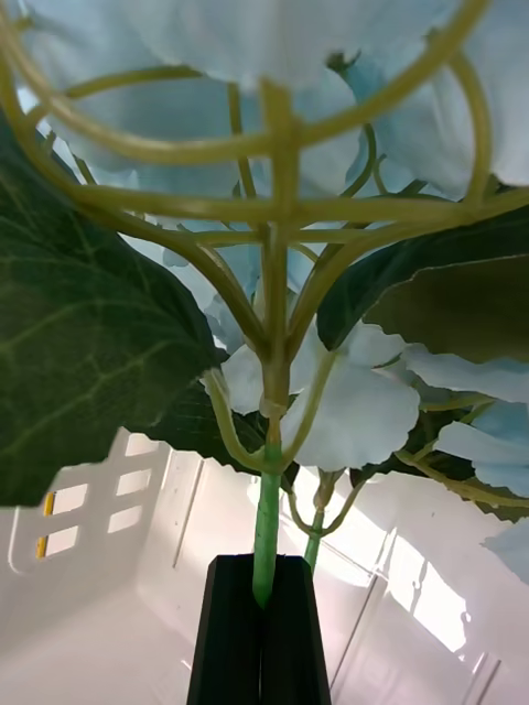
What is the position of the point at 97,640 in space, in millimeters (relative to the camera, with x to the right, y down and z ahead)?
(-95, 166, 246)

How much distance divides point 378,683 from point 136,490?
0.514 feet

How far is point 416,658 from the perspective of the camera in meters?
0.18

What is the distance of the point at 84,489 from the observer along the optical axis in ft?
0.74

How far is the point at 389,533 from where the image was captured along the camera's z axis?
0.19 meters

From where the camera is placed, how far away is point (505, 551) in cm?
9.4

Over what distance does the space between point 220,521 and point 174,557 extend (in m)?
0.05

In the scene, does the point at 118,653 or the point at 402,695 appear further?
the point at 118,653

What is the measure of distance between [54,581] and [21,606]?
0.02 metres

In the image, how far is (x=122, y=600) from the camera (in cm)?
27.2

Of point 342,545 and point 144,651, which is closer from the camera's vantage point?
point 342,545

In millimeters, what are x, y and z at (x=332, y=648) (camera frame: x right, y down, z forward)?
(34, 142, 205)

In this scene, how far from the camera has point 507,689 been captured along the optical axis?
164 mm

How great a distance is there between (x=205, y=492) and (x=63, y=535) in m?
0.08

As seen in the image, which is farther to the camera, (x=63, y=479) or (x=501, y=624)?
(x=63, y=479)

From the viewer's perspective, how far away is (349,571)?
0.20 m

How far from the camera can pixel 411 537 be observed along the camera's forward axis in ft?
0.60

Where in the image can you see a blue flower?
[354,407]
